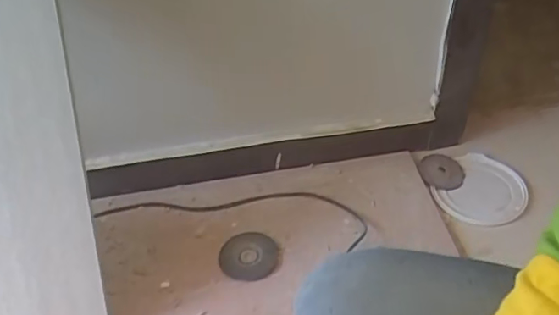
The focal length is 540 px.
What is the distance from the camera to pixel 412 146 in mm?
1066

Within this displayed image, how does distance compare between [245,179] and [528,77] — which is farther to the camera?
[528,77]

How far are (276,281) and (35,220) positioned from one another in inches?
14.94

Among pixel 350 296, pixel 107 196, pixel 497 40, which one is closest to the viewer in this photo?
pixel 350 296

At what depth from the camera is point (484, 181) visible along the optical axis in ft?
3.331

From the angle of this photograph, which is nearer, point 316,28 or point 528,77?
point 316,28

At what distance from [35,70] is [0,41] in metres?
0.054

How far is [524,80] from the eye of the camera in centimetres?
130.2

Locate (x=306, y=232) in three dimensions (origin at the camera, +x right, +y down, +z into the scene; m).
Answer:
(0.047, 0.132, 0.948)

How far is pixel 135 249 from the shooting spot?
943 millimetres

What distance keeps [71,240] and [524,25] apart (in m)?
1.129

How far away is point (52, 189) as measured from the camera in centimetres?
76.7

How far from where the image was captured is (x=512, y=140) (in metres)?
1.111

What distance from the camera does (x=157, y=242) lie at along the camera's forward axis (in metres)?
0.947

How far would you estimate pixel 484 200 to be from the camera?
98.2 cm

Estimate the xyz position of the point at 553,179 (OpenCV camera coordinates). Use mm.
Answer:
(538, 42, 1056)

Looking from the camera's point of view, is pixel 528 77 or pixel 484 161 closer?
pixel 484 161

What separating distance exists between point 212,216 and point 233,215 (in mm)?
39

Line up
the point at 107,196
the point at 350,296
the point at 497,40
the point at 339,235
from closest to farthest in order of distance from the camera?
1. the point at 350,296
2. the point at 339,235
3. the point at 107,196
4. the point at 497,40

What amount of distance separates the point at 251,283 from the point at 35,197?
1.173ft

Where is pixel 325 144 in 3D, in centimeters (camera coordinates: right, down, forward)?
(8.8, -2.5, 102.6)

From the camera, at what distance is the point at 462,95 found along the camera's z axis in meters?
0.994

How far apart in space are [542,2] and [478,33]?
559mm
